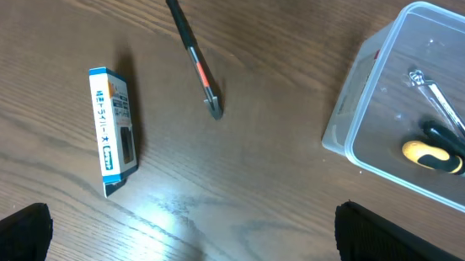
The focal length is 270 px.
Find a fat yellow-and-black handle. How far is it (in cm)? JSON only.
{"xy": [428, 156], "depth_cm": 34.0}
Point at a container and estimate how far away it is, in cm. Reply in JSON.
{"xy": [382, 109], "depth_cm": 37.6}
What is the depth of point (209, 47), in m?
0.388
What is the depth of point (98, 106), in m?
0.314
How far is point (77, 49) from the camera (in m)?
0.394
